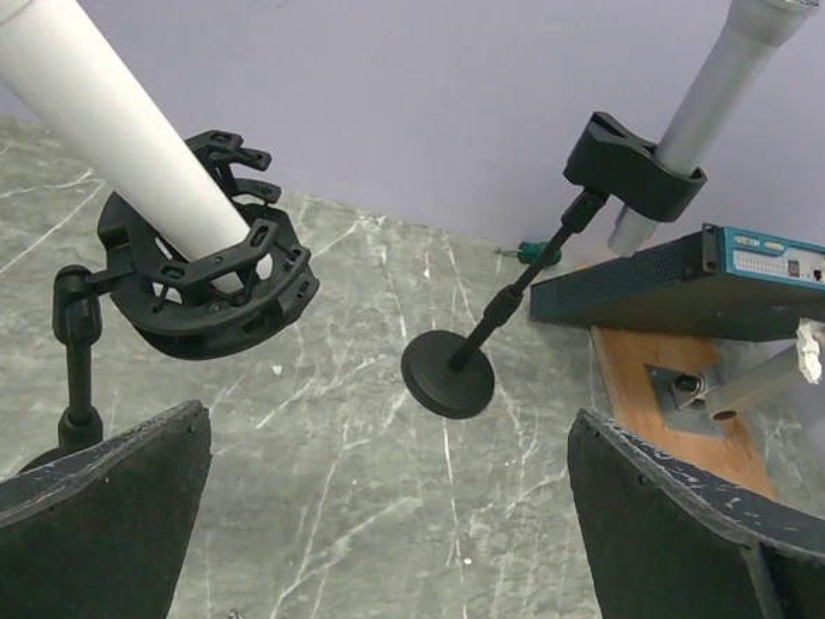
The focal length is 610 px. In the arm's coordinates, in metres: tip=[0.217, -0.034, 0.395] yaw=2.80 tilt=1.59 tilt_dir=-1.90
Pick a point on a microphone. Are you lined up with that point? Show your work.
Microphone: at (742, 60)
Where the gripper would land if it went straight down: below the picture
Gap right in the picture ≈ 0.214 m
Gap up in the picture ≈ 0.304 m
Picture right, in the arm's axes = (cos(yaw), sin(yaw)) = (cos(2.80), sin(2.80)) = (-0.942, 0.335)
Picture up, in the arm's axes = (-sin(yaw), cos(yaw)) = (-0.335, -0.942)
Move = gap right × picture right + gap up × picture up = 0.214 × (-0.942, 0.335) + 0.304 × (-0.335, -0.942) = (-0.303, -0.215) m
Goal = tip + move = (0.217, -0.034) + (-0.303, -0.215) = (-0.086, -0.249) m
Distance to move = √((-0.303)² + (-0.215)²) = 0.372 m
Lined up (within 0.02 m)? 0.372 ≥ 0.02, so no
